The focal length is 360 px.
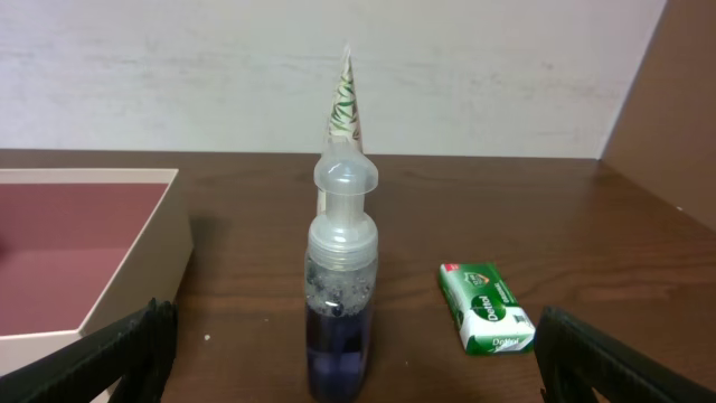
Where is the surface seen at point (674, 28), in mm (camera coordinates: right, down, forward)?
(482, -259, 544)

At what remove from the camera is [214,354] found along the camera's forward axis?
0.28 meters

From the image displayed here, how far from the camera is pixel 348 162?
0.17m

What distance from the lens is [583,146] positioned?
2.182ft

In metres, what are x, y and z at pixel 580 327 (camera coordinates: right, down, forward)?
(0.050, 0.028, 0.080)

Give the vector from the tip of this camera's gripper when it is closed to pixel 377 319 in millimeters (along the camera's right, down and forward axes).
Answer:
(20, 69, 220)

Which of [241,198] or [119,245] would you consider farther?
[241,198]

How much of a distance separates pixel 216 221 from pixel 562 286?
15.14 inches

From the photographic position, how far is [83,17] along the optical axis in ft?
1.56

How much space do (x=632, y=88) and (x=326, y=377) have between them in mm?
690

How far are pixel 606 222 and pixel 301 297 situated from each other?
0.42 metres

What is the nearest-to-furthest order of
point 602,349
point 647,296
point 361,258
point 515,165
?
point 602,349 < point 361,258 < point 647,296 < point 515,165

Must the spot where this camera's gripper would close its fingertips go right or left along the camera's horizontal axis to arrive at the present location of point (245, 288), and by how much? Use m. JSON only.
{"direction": "left", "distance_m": 0.101}

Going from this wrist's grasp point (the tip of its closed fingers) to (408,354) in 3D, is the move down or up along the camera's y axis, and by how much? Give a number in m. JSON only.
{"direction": "down", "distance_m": 0.087}

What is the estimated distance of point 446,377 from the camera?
0.27 m

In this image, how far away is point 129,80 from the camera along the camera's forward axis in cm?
52.2

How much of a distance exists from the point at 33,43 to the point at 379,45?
0.47 metres

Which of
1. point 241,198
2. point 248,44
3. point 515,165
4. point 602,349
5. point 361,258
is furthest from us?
point 515,165

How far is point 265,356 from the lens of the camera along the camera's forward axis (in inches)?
10.88

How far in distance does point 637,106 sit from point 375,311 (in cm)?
59.3

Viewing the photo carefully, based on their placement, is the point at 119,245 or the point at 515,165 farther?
the point at 515,165

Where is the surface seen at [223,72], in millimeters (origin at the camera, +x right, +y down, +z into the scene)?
(-193, -188, 532)

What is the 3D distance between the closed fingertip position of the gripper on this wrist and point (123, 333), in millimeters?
52

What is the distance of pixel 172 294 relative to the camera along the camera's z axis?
12.27 inches

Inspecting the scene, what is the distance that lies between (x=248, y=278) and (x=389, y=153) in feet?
1.19

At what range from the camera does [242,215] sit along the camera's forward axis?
1.453 ft

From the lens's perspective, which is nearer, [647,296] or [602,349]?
[602,349]
